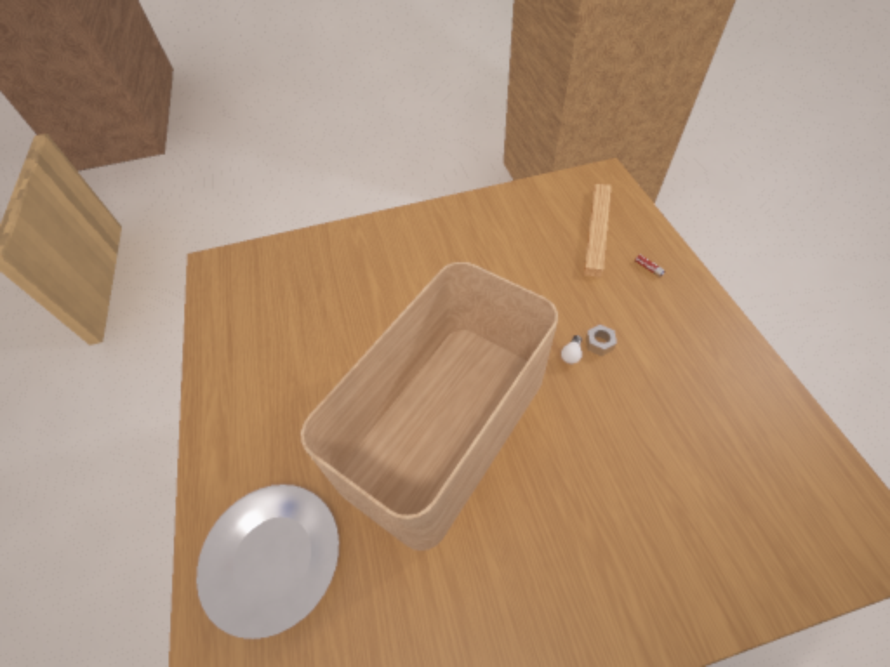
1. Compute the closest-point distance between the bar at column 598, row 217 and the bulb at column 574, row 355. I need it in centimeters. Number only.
14.0
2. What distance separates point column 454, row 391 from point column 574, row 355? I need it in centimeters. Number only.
18.0
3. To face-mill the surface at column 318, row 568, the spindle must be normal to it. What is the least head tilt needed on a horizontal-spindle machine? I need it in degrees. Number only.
68
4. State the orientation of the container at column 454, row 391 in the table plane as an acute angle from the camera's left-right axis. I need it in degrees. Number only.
55
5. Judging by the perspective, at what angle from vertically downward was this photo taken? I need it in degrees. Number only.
35
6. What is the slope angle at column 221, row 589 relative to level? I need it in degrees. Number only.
22
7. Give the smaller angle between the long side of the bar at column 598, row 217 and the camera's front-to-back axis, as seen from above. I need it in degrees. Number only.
18
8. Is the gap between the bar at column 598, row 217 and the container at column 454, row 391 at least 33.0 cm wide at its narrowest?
no
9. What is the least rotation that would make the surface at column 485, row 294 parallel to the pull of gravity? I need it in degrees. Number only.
0
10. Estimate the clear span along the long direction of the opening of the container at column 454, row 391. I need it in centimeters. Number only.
30.1
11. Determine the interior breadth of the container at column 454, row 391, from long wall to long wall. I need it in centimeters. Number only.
15.8
